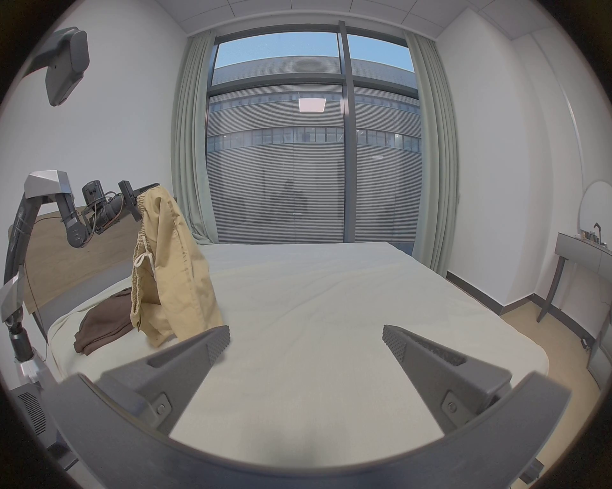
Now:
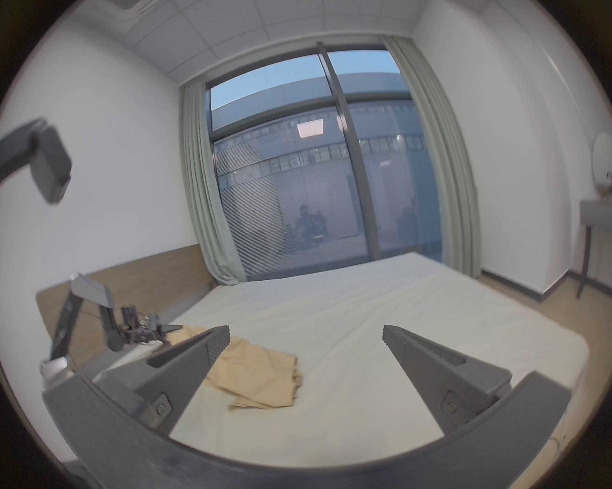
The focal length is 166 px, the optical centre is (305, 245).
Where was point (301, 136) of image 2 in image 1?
[300, 110]
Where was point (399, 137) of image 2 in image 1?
[397, 135]
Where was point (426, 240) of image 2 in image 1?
[400, 237]
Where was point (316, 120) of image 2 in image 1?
[319, 98]
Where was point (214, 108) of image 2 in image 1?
[218, 66]
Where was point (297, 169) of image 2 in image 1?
[290, 142]
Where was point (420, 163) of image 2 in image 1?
[410, 163]
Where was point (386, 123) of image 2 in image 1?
[388, 118]
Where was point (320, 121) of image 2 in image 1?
[323, 100]
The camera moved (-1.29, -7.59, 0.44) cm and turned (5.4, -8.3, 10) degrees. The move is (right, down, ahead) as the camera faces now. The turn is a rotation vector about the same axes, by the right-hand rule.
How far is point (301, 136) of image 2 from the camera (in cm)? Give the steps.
In image 1: (300, 110)
Lens distortion: too large to triangulate
Depth ≈ 142.2 cm
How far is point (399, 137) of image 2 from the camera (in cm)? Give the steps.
In image 1: (397, 135)
Lens distortion: too large to triangulate
Depth ≈ 124.4 cm
